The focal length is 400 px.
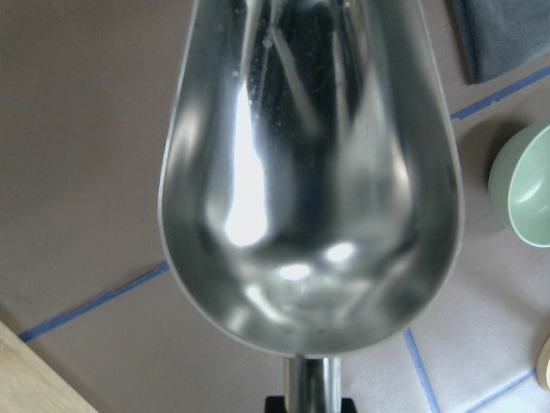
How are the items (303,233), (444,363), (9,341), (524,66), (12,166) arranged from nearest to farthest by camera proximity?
(303,233)
(12,166)
(9,341)
(524,66)
(444,363)

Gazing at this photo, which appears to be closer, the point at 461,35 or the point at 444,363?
the point at 461,35

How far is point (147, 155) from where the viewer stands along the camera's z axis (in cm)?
33.9

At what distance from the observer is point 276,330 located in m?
0.094

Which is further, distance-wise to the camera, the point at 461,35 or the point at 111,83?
the point at 461,35

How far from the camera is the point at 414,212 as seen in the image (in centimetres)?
10.7

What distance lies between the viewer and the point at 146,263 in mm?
369

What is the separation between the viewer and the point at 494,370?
0.550 metres

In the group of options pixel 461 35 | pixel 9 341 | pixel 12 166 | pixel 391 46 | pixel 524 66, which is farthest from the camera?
pixel 524 66

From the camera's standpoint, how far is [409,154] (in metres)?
0.111

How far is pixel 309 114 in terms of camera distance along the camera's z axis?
10.8 centimetres

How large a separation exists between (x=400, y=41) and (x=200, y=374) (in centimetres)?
39.2

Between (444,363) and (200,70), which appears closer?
(200,70)

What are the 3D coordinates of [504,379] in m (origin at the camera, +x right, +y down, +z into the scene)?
(0.327, 0.248, 0.562)

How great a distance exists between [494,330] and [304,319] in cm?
53.3

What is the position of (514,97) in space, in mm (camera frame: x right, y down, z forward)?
(253, -113, 418)

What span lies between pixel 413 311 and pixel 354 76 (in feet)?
0.215

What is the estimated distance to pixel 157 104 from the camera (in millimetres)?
329

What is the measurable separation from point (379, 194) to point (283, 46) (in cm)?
4.8

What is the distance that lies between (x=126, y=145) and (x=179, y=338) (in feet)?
0.655

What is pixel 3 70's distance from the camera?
0.964 ft

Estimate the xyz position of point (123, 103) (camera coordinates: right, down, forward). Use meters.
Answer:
(-0.123, -0.082, 0.322)

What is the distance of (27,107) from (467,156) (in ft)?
1.368
